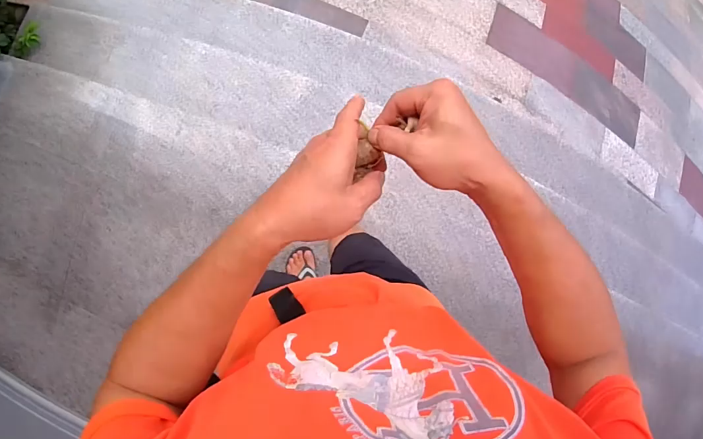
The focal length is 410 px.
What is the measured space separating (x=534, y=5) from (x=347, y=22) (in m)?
1.110

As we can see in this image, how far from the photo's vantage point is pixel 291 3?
1.719 metres

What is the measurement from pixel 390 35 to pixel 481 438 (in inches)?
72.97

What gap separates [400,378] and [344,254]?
571 millimetres

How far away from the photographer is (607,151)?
2011 millimetres

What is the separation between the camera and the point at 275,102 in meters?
1.471

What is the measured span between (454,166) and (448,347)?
0.573 ft

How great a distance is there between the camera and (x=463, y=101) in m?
0.318

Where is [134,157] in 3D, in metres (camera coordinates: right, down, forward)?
(-0.777, -0.228, 1.299)

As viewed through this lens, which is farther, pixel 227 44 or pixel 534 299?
pixel 227 44

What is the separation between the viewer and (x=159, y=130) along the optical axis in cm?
131.6

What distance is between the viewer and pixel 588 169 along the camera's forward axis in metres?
1.874

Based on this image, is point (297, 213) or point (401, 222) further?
point (401, 222)

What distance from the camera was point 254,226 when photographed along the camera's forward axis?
315 mm

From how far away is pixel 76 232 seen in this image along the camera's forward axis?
49.15 inches

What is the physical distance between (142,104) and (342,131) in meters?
1.251

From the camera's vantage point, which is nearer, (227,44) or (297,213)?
(297,213)

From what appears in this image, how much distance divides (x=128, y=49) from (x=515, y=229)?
167.0cm

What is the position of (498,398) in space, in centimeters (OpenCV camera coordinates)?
(11.9, 13.8, 28.1)

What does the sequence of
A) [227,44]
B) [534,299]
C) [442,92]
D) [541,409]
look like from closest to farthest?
[541,409], [442,92], [534,299], [227,44]

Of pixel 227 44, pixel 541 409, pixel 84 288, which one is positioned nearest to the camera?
pixel 541 409

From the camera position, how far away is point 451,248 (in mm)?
1462

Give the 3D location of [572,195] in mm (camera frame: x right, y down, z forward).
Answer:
(1082, -112, 1763)
